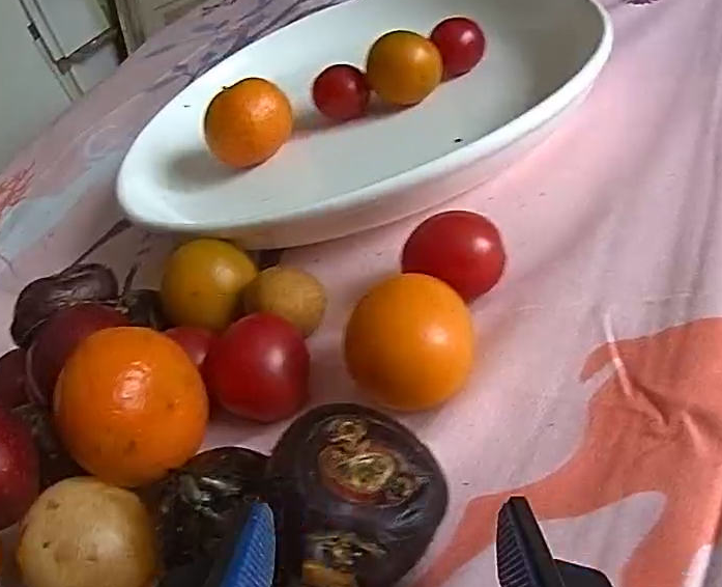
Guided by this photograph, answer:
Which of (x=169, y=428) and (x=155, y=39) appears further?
(x=155, y=39)

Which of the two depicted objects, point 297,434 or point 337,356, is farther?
point 337,356

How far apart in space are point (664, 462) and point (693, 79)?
210 mm

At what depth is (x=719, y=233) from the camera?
7.28 inches

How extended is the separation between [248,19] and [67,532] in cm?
61.0

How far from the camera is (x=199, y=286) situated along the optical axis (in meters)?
0.22

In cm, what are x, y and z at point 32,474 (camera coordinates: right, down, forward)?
(-9.3, 4.9, 15.8)

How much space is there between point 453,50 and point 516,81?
0.125ft

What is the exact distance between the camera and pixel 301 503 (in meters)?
0.13

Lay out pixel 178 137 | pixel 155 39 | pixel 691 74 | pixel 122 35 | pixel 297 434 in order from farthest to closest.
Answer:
1. pixel 122 35
2. pixel 155 39
3. pixel 178 137
4. pixel 691 74
5. pixel 297 434

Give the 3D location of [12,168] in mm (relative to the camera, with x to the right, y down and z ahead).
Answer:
(-333, -126, 540)

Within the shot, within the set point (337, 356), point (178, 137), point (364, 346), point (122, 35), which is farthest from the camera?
point (122, 35)

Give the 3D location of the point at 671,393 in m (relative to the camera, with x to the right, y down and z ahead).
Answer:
(0.080, 0.025, 0.150)

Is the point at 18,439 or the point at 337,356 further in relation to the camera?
the point at 337,356

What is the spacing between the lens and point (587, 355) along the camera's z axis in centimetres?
17.0

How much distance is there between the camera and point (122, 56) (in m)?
1.65

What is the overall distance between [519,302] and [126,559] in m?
0.14

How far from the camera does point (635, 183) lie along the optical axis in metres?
0.22

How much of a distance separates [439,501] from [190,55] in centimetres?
58.9

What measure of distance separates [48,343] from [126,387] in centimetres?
5.5

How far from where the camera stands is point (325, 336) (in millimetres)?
216

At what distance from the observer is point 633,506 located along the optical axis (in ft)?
0.43

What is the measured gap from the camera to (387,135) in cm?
30.0
